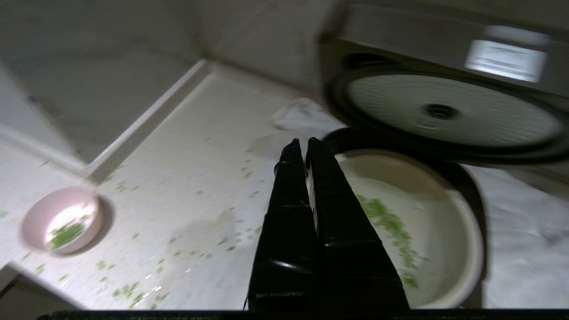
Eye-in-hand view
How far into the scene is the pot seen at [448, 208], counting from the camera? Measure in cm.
41.5 centimeters
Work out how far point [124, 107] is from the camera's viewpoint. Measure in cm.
57.3 centimeters
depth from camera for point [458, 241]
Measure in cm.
38.9 centimeters
